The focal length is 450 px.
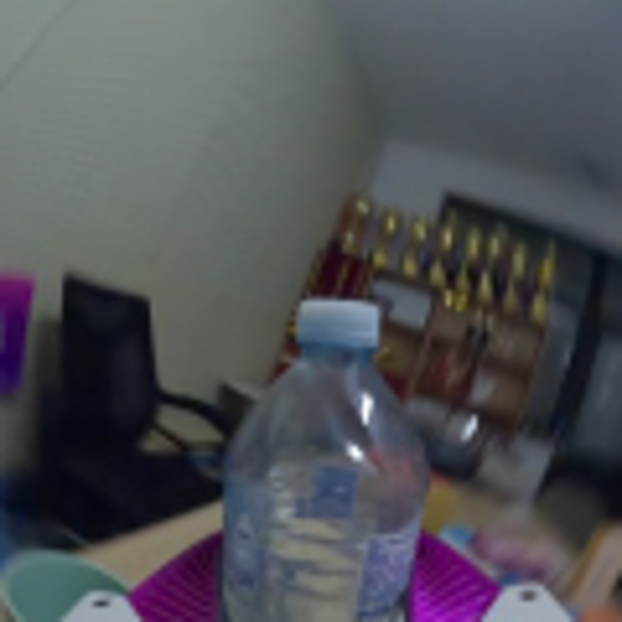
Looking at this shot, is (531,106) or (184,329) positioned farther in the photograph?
(531,106)

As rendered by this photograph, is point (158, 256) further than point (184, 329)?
No

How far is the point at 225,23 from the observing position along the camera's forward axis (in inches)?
69.29

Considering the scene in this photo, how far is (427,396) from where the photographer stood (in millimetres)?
3127

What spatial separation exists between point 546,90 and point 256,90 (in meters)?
1.835

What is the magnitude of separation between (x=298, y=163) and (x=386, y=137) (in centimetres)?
142.7

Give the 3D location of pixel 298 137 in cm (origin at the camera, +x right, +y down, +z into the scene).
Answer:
(-8.3, -108.8, 268.7)

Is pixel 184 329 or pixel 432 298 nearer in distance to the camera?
pixel 184 329

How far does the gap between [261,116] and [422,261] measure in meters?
1.672

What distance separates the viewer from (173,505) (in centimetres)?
115.3

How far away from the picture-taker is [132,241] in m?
1.784

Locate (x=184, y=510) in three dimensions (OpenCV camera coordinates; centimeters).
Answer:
(-36.2, 55.5, 115.4)

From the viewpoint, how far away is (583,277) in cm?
316.8

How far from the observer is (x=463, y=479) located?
263.4 centimetres

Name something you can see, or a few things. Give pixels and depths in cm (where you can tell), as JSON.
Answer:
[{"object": "black chair", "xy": [101, 406], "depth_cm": 138.4}, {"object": "clear plastic water bottle", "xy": [313, 541]}]

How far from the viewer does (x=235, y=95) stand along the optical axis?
204.0cm

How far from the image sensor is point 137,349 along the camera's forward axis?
162.3 cm

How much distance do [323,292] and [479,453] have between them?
1.627 m
